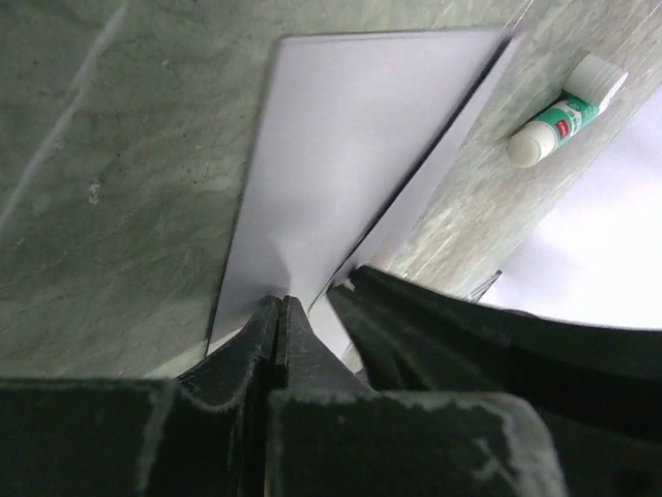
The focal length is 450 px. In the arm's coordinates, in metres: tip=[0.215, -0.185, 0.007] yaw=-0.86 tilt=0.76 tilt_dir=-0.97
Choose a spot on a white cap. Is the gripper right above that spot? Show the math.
White cap: at (533, 142)
Spot straight below the gripper: (272, 296)
Gap right in the image: about 0.151 m
Gap up in the image: about -0.013 m (measured in the arm's xy plane; from this camera angle, the point appears above the landing spot)
Image right, in the arm's axes = (cos(yaw), sin(yaw)) = (cos(-0.86), sin(-0.86)) = (0.652, -0.758)
Image up, in the arm's axes = (-sin(yaw), cos(yaw)) = (0.758, 0.652)
Move = gap right * image right + gap up * image up = 0.151 * (0.652, -0.758) + (-0.013) * (0.758, 0.652) = (0.089, -0.123) m
Goal = tip + move = (0.215, -0.185) + (0.089, -0.123) = (0.304, -0.308) m
Length of the move = sqrt(0.089^2 + (-0.123)^2) = 0.152 m
Lined up (within 0.02 m)? 0.152 >= 0.02, so no
